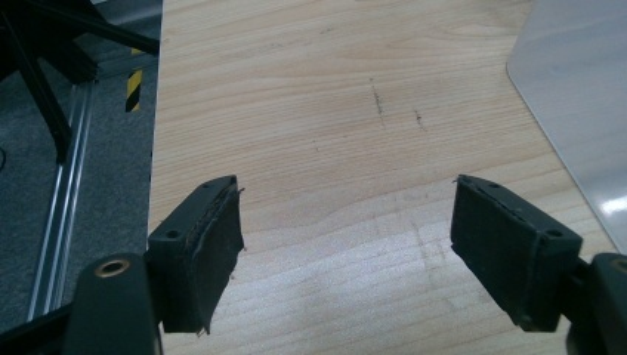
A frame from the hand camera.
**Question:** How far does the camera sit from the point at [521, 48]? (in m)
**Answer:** Estimated at 0.183 m.

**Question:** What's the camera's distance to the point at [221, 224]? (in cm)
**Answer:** 8.5 cm.

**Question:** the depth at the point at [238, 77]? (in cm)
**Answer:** The camera is 23.0 cm from the point at [238, 77].

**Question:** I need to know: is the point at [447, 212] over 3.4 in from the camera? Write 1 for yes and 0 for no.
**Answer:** 1

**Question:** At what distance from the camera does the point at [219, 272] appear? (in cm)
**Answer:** Roughly 8.4 cm from the viewpoint.

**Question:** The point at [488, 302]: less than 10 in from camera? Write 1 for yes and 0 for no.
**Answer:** 1

